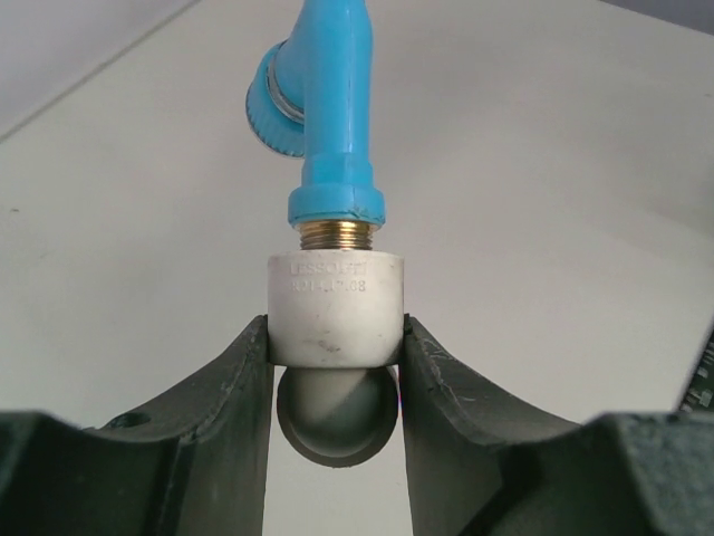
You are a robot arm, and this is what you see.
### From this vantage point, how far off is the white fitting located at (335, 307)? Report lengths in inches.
4.7 in

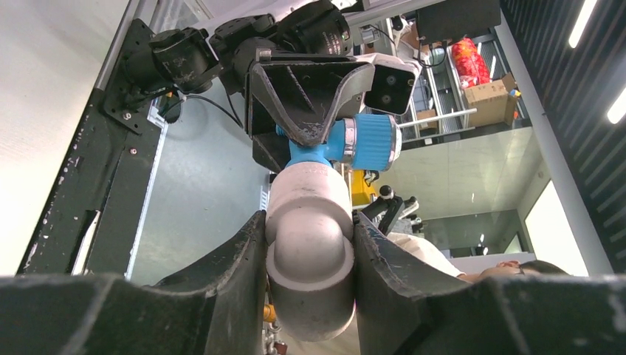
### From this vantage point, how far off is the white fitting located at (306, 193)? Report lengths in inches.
4.8 in

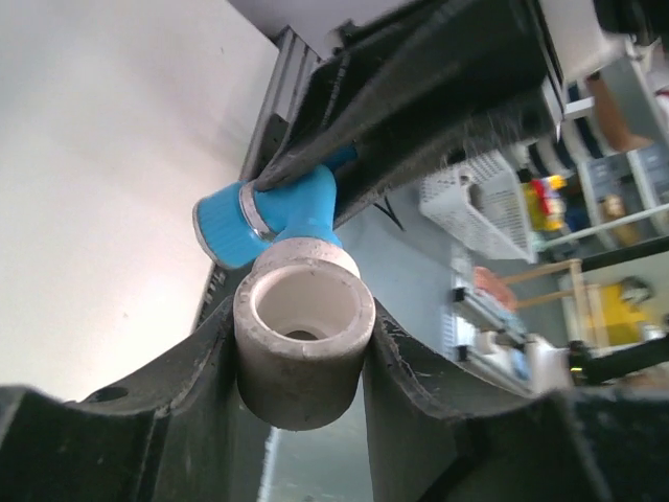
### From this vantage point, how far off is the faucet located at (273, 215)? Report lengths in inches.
7.4 in

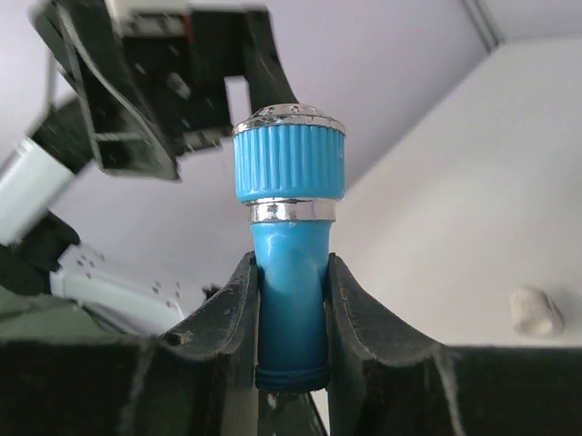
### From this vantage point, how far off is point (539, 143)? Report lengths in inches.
21.2 in

